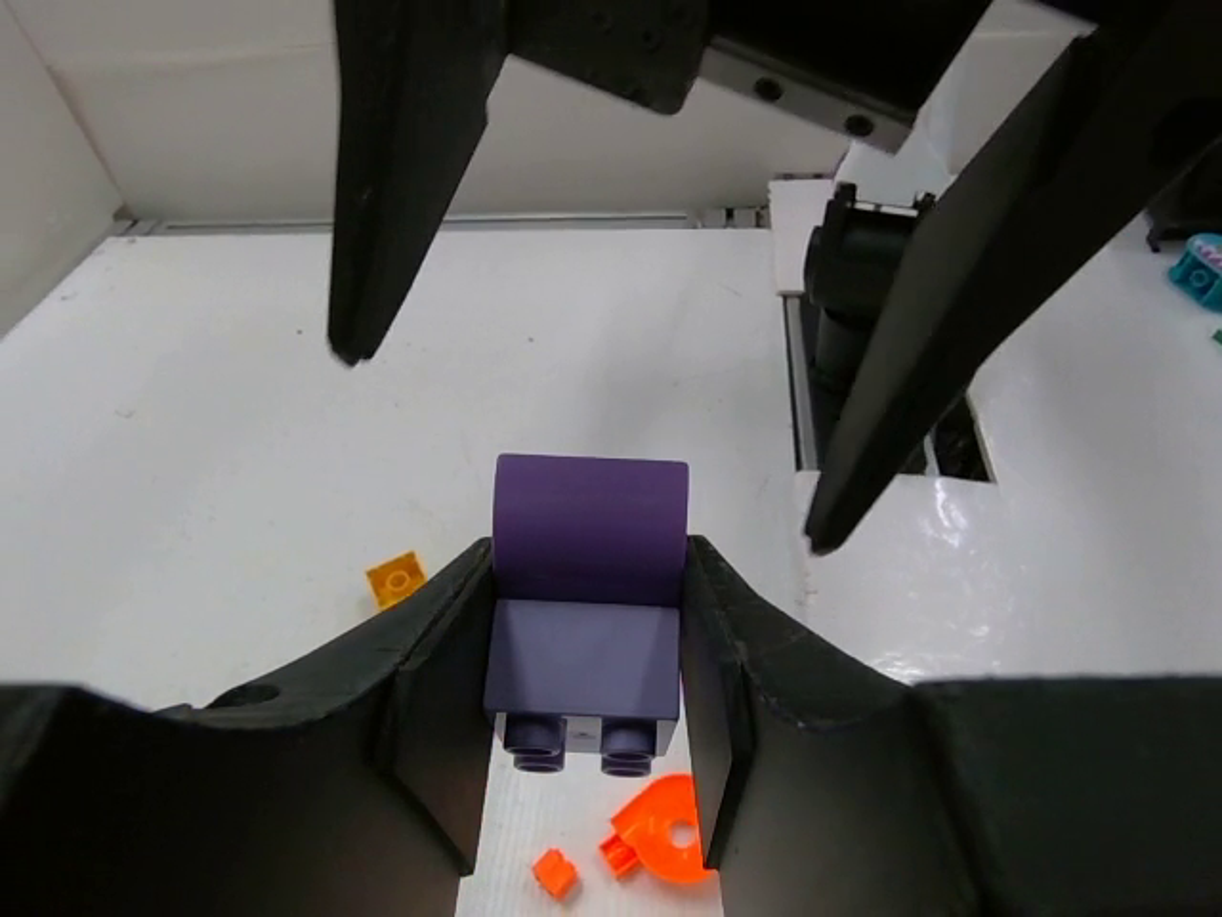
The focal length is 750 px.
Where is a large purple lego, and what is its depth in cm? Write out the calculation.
Location: (587, 530)
Endpoints: (580, 752), (592, 460)
Apparent span = √((592 - 580)² + (752 - 460)²) = 292 px
Physical span ≈ 5.1 cm
Depth = focal length × physical span / apparent span = 750 × 5.1 / 292 = 13.1 cm
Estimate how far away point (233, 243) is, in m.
0.763
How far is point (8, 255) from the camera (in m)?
0.716
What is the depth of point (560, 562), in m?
0.124
